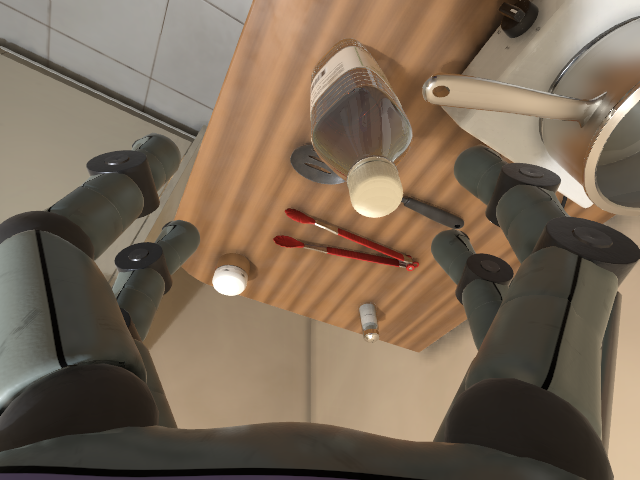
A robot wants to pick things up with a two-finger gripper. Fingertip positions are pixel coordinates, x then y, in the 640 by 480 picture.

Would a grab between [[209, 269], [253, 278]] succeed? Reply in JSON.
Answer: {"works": true}

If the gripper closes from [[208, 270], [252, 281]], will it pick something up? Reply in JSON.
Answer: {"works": true}

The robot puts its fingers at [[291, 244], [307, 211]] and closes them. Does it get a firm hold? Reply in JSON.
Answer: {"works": false, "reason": "off_balance"}

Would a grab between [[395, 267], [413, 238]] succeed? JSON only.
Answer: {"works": false, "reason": "off_balance"}

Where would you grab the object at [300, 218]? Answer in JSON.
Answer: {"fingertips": [[341, 257], [359, 226]]}

